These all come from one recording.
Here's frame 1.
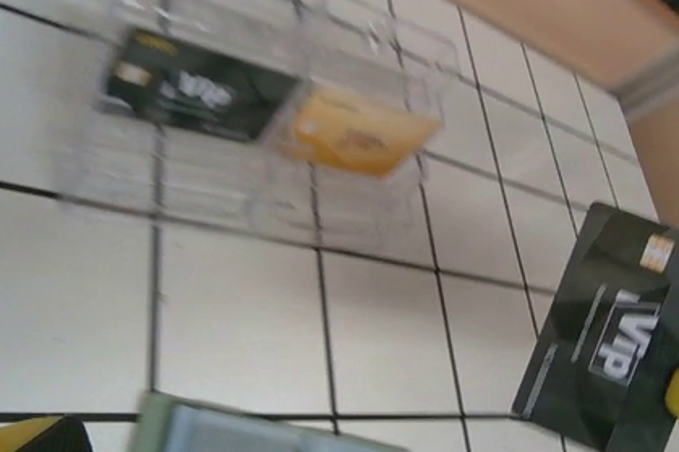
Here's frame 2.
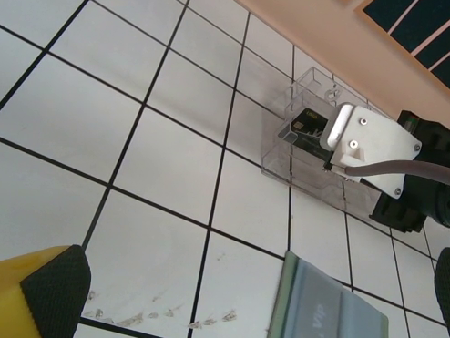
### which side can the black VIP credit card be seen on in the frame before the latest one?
left

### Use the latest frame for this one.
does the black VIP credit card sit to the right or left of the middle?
right

